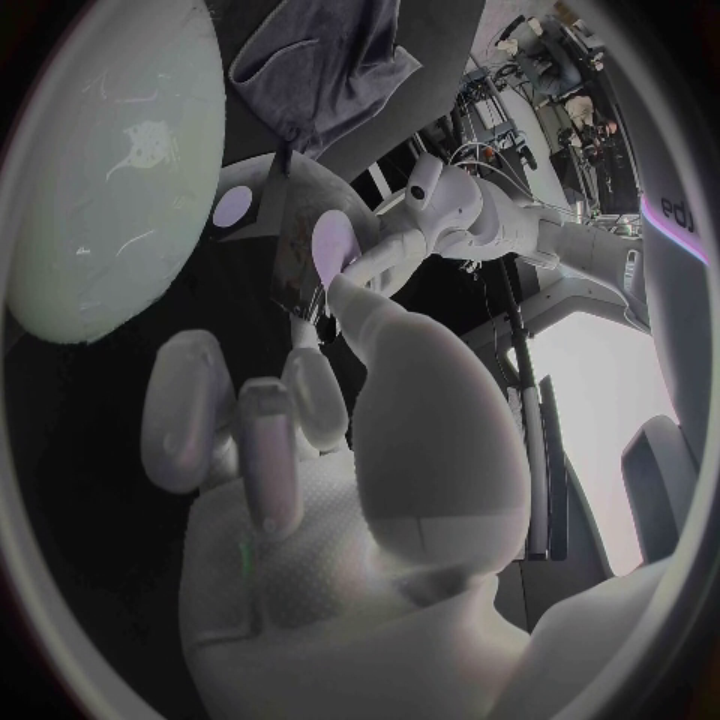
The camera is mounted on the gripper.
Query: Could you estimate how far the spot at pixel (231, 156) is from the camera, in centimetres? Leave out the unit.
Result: 19.7
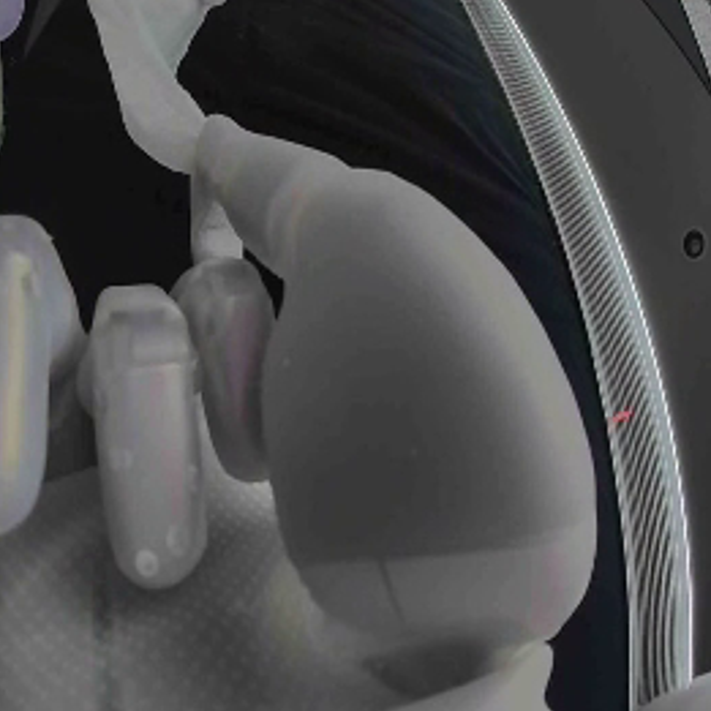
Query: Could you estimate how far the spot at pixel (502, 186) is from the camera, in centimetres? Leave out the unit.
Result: 129.4
